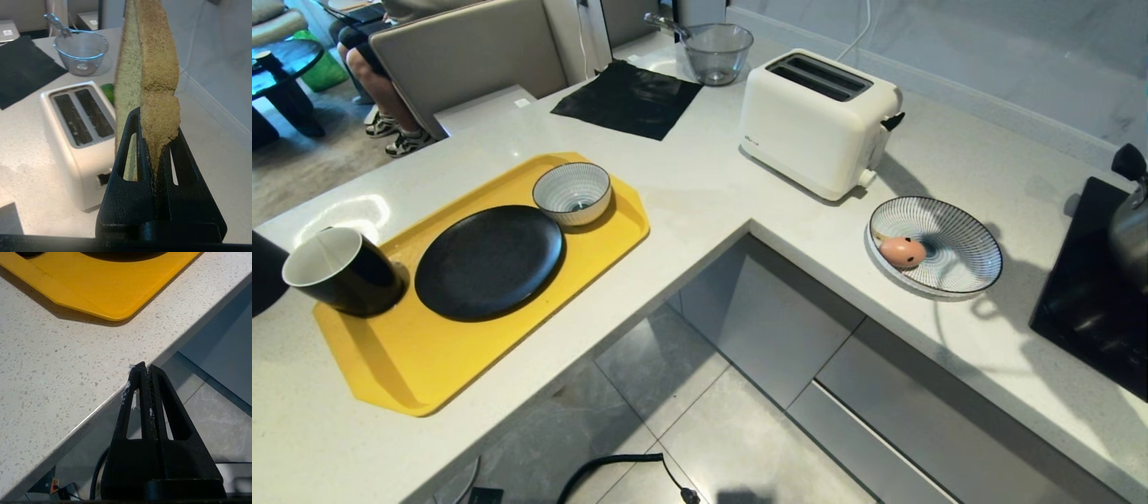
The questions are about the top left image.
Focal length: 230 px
(1) What's the range from the camera to the spot at pixel 58,158, in centimeters? Answer in a sentence.
Solution: The spot at pixel 58,158 appears at a camera distance of 44.3 centimetres.
(2) Tell me the distance from the camera to the toaster near 82,139. Answer in centimeters. Answer in a sentence.
Solution: From where the picture was taken, the toaster near 82,139 is about 39.0 centimetres away.
(3) Which is closer to where the photo was taken from, the spot at pixel 96,10 or the spot at pixel 28,183? Answer in a sentence.
Solution: Checking the spot at pixel 96,10 against the spot at pixel 28,183, the one with less depth is the spot at pixel 28,183.
(4) Work out how far the spot at pixel 6,199 is from the camera's viewpoint. Answer in centimeters. Answer in a sentence.
Solution: The spot at pixel 6,199 appears at a camera distance of 46.6 centimetres.
(5) What depth does the camera see the spot at pixel 74,212 at, in centimeters? Answer in a sentence.
Solution: The z-distance from the camera to the spot at pixel 74,212 is 47.0 centimetres.
(6) From the camera's point of view, which is nearer: the spot at pixel 100,84 or the spot at pixel 82,11? Answer in a sentence.
Solution: Between the spot at pixel 100,84 and the spot at pixel 82,11, the lens is nearest to the spot at pixel 100,84.
(7) Determine the distance from the spot at pixel 28,183 to the toaster near 82,139. Answer in centimeters. Answer in a sentence.
Solution: The vector from the spot at pixel 28,183 to the toaster near 82,139 has a length of 20.2 centimetres.
